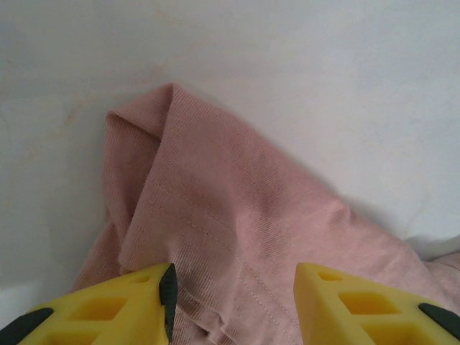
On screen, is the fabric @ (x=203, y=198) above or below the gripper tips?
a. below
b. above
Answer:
b
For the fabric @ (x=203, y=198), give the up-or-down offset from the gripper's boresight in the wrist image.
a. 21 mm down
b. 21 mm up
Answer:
b
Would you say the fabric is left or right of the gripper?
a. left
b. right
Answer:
a
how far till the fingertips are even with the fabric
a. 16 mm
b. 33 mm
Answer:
a
